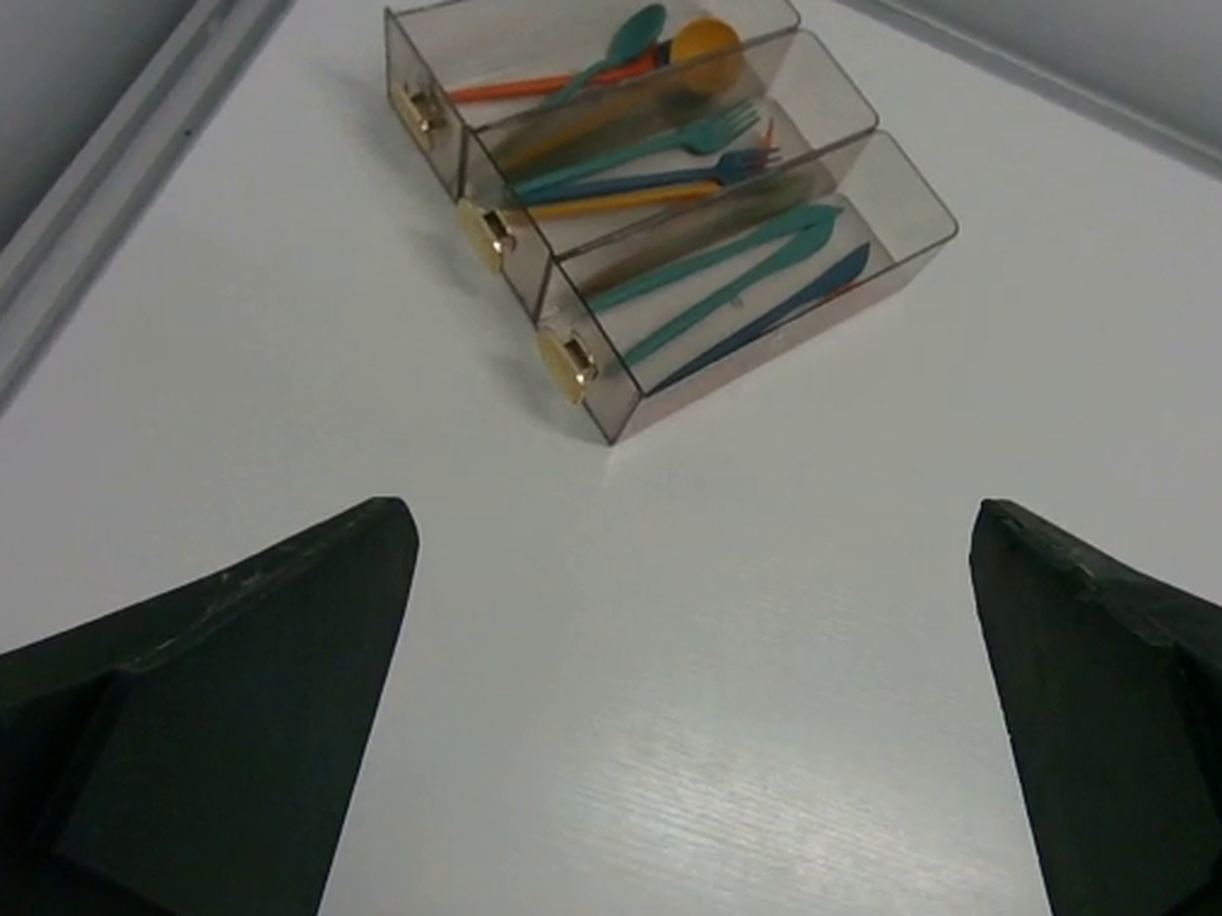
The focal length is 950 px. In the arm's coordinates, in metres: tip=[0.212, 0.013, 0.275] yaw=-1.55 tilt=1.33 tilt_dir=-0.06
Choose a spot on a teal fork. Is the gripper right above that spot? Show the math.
Teal fork: pixel (705, 136)
Where the gripper would land: (514, 721)
Error right in the picture ≈ 0.083 m
Error up in the picture ≈ 0.335 m
Picture right, in the arm's axes = (cos(yaw), sin(yaw)) = (cos(-1.55), sin(-1.55)) = (0.021, -1.000)
Picture up, in the arm's axes = (-sin(yaw), cos(yaw)) = (1.000, 0.021)
Move = error right · picture right + error up · picture up = 0.083 · (0.021, -1.000) + 0.335 · (1.000, 0.021) = (0.337, -0.076) m
New position = tip + move = (0.212, 0.013) + (0.337, -0.076) = (0.549, -0.063) m
Length of the move = √(0.337² + (-0.076)²) = 0.345 m
Lined up (within 0.02 m)? 0.345 ≥ 0.02, so no
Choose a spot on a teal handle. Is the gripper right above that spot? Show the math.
Teal handle: pixel (801, 218)
Where the gripper would land: (514, 721)
Error right in the picture ≈ 0.144 m
Error up in the picture ≈ 0.290 m
Picture right, in the arm's axes = (cos(yaw), sin(yaw)) = (cos(-1.55), sin(-1.55)) = (0.021, -1.000)
Picture up, in the arm's axes = (-sin(yaw), cos(yaw)) = (1.000, 0.021)
Move = error right · picture right + error up · picture up = 0.144 · (0.021, -1.000) + 0.290 · (1.000, 0.021) = (0.293, -0.138) m
New position = tip + move = (0.212, 0.013) + (0.293, -0.138) = (0.505, -0.125) m
Length of the move = √(0.293² + (-0.138)²) = 0.324 m
Lined up (within 0.02 m)? 0.324 ≥ 0.02, so no
